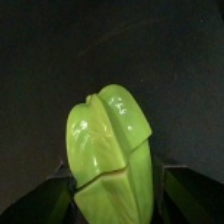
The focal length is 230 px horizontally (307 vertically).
Input: How far back from the lens is the surface at (x=140, y=95)? Report lengths in cm. No need to be exact.
Output: Its depth is about 15 cm.
Input: Estimate the distance that separates the surface at (x=51, y=82) and the surface at (x=6, y=183). Report lengths in cm. No need to be exact.
Output: Roughly 6 cm.
Input: Report the depth value at the surface at (x=15, y=89). Report lengths in cm. No need to be exact.
Output: Its depth is about 17 cm.
Input: If I'm looking through this camera, how far away is the surface at (x=175, y=35)? Report lengths in cm. No need to be exact.
Output: Looks like 16 cm.
Input: How far is the surface at (x=51, y=82) from where the picture was taken? Report lengths in cm. No need to be exact.
Output: That's 17 cm.
Input: depth from camera for the surface at (x=131, y=79)
Report lengths in cm. No need to be exact.
Output: The camera is 15 cm from the surface at (x=131, y=79).
Input: Quick one: depth of the surface at (x=119, y=73)? Report lengths in cm. No need to be exact.
Output: It's 16 cm away.
